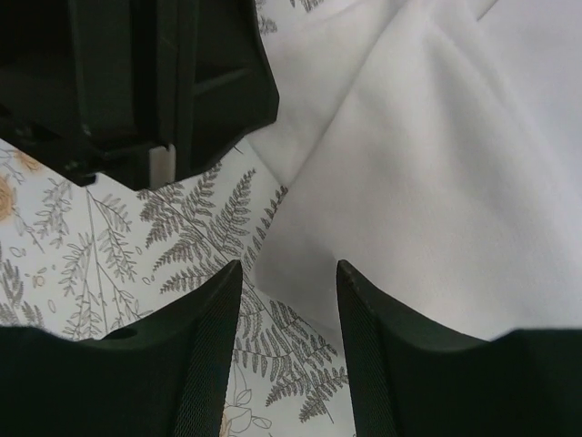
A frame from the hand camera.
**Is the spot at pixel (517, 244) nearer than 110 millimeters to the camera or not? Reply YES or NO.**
NO

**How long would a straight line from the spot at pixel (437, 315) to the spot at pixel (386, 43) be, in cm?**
My estimate is 12.1 centimeters.

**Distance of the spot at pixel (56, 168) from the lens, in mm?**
Its depth is about 84 millimeters.

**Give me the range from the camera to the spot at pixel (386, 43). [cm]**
Roughly 15.1 centimeters.

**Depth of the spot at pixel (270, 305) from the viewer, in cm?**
17.7 centimeters.

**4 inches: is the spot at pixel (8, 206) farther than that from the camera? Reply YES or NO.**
YES

